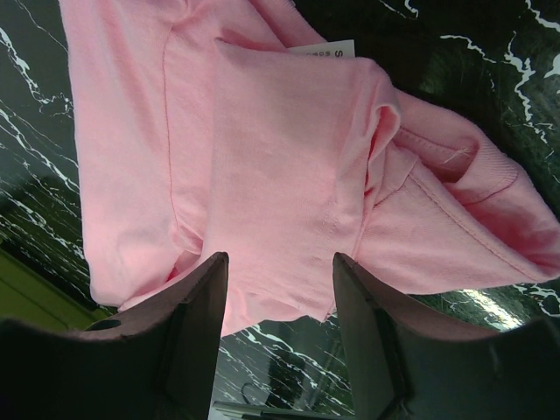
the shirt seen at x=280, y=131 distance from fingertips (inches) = 2.2
